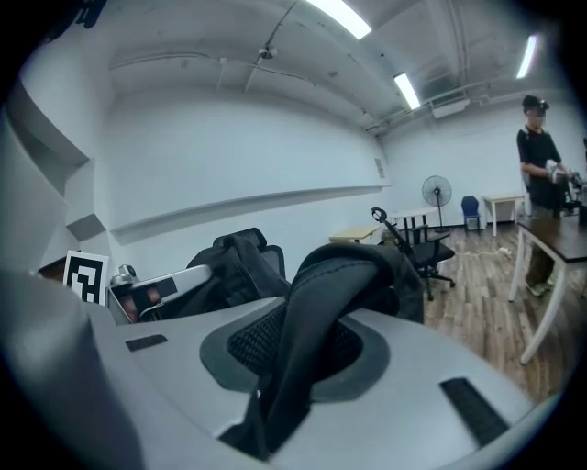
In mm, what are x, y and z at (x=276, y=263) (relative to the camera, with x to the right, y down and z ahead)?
(-121, 209, 905)

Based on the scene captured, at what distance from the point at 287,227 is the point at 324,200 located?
762 mm

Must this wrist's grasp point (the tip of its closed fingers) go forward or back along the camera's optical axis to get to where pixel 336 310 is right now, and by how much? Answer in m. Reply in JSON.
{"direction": "back", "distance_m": 0.031}

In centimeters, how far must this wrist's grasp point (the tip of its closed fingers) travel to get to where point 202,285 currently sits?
12.2

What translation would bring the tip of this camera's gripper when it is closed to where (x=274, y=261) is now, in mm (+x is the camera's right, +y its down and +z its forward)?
(-126, 137, 798)

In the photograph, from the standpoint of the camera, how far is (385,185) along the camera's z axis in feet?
10.40

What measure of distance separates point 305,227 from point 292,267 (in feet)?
1.82

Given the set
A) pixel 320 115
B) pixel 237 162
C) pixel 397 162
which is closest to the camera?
pixel 237 162

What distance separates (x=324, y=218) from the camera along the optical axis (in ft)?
6.60

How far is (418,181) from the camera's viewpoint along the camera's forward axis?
271.0 cm

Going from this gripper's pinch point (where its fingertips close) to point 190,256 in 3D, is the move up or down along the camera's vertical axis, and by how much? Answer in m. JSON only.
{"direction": "down", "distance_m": 0.170}

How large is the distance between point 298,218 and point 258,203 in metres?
0.55

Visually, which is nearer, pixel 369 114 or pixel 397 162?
pixel 369 114

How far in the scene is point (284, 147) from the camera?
61.61 inches

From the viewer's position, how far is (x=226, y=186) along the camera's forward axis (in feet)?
3.94

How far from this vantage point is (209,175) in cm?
111.7

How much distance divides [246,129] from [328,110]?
5.934 feet

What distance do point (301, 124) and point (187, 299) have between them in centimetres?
232.3

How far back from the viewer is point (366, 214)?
266.8 cm

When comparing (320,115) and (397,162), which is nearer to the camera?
(320,115)

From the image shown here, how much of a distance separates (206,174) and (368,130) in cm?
381.5

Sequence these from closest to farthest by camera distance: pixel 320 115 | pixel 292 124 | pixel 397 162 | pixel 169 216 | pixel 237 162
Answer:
pixel 169 216 < pixel 237 162 < pixel 292 124 < pixel 320 115 < pixel 397 162

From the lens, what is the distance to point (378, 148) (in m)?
3.12

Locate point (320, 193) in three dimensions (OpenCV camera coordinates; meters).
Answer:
(0.385, -0.587, 1.994)

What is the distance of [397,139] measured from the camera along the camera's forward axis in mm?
2765

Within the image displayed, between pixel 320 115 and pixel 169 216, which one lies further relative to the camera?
pixel 320 115

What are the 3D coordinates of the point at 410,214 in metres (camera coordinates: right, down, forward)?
(2.080, -0.329, 2.049)
